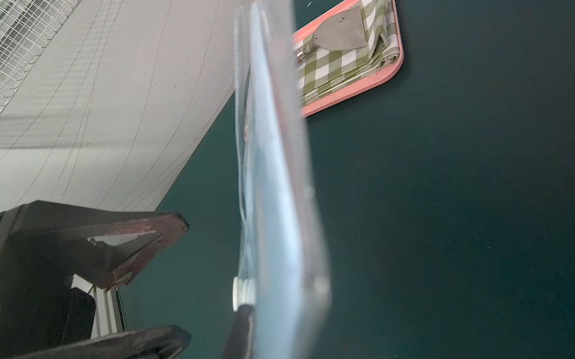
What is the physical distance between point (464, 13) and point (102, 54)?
1.908 ft

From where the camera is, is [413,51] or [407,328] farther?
[413,51]

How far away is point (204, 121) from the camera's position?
27.57 inches

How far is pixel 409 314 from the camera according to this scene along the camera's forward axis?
300mm

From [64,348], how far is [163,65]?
592mm

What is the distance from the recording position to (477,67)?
0.366 meters

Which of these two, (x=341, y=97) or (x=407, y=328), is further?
(x=341, y=97)

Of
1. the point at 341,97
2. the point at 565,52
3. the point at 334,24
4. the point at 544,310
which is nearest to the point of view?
the point at 544,310

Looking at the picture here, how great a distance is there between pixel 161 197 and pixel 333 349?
524mm

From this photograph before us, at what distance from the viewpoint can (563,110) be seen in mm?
298

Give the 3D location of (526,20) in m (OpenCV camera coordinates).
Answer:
(0.258, -0.164, 0.357)

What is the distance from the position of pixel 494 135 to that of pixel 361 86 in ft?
0.583

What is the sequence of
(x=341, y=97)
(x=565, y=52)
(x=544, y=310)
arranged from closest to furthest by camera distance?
1. (x=544, y=310)
2. (x=565, y=52)
3. (x=341, y=97)

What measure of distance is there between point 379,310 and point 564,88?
0.251 meters

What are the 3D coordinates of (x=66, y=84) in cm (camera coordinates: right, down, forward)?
(-39.9, -16.0, 52.5)

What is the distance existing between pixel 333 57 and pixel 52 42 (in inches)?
18.93

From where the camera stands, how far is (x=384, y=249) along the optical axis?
0.338 metres

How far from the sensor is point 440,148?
1.145 feet

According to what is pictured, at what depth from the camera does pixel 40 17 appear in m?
0.453

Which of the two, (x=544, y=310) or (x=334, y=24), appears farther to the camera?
(x=334, y=24)

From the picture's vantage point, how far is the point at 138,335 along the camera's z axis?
0.128 m

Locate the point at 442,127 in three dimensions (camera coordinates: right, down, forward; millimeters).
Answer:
(166, -55, 359)

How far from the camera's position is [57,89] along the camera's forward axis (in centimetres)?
51.9
